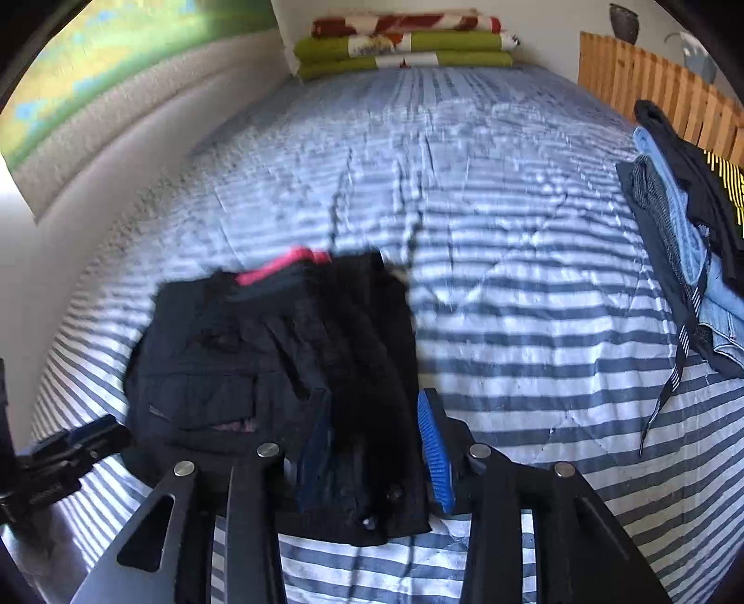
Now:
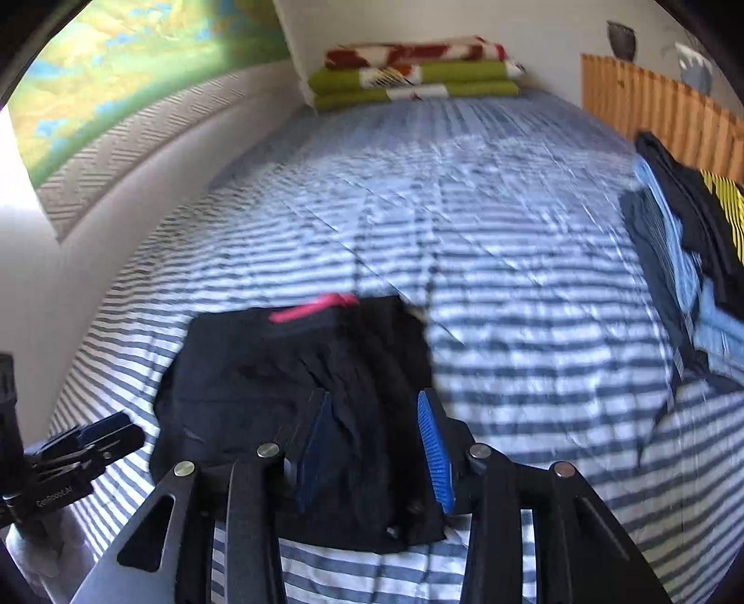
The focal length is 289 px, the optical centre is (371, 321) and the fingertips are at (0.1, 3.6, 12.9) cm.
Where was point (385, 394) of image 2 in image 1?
[362, 362]
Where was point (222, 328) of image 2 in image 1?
[189, 296]
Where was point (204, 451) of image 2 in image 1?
[168, 429]
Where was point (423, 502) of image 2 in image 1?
[403, 488]
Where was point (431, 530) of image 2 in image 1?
[413, 520]
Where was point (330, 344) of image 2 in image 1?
[297, 304]
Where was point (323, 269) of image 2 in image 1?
[298, 229]
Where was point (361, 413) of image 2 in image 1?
[334, 384]
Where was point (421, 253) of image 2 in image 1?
[403, 211]
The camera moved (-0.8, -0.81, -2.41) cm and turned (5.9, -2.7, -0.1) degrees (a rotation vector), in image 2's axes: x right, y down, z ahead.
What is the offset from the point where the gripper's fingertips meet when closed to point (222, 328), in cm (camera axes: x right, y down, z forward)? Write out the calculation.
Match in image 1: (189, 296)
Lens distortion: too large to triangulate
Depth by eye ≈ 26.5 cm
Right of the camera ≈ -15.2 cm
Down from the camera ≈ 0.7 cm
Offset = (right, down, depth) - fingertips = (-15.2, 0.7, 26.5) - (0.1, 3.6, 12.9) = (-15.3, -2.9, 13.6) cm
Would the fingertips close on that exact spot? no
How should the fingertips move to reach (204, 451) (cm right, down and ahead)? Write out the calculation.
Match in image 1: (168, 429)
Lens distortion: too large to triangulate
Depth by eye ≈ 19.2 cm
Right of the camera ≈ -13.9 cm
Down from the camera ≈ 10.8 cm
Offset = (right, down, depth) - fingertips = (-13.9, 10.8, 19.2) - (0.1, 3.6, 12.9) = (-14.0, 7.2, 6.3) cm
Would the fingertips close on that exact spot? no
